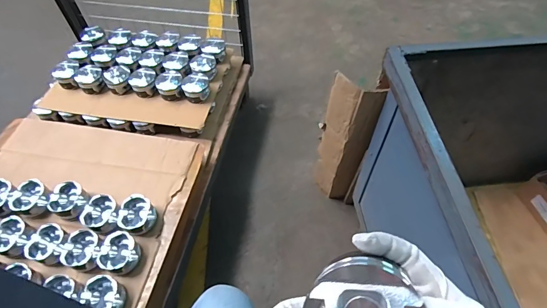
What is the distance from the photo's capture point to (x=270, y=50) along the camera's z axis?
164.5 cm

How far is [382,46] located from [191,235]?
1169mm

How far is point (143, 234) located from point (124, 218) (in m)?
0.060

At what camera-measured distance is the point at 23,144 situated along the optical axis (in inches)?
41.90

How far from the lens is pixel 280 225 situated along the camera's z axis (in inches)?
45.73

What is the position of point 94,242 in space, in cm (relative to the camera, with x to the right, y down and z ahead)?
(-42.3, 20.9, 82.0)

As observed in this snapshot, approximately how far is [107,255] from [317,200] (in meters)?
0.665

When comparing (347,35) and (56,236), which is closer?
(56,236)

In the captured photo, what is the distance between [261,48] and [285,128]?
49.4 centimetres

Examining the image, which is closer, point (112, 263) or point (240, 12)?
point (112, 263)

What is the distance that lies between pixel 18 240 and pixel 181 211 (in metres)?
0.387

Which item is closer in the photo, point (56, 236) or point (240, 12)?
point (56, 236)

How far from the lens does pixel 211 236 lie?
3.730 ft

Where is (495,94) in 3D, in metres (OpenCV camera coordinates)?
(0.460, -0.122, 0.719)

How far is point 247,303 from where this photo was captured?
0.601m

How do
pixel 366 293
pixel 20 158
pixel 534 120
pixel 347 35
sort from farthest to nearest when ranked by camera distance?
pixel 347 35
pixel 20 158
pixel 534 120
pixel 366 293

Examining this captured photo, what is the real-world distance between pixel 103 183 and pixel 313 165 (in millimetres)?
671

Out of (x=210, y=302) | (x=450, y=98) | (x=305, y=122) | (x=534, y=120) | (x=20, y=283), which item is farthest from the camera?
(x=305, y=122)

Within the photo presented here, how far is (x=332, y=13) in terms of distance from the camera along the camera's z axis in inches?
70.88

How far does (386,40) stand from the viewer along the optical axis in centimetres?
157.5

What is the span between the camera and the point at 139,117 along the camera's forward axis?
1.117 m

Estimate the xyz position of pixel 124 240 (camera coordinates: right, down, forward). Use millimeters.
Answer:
(-352, 204, 823)

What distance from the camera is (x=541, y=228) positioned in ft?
2.911
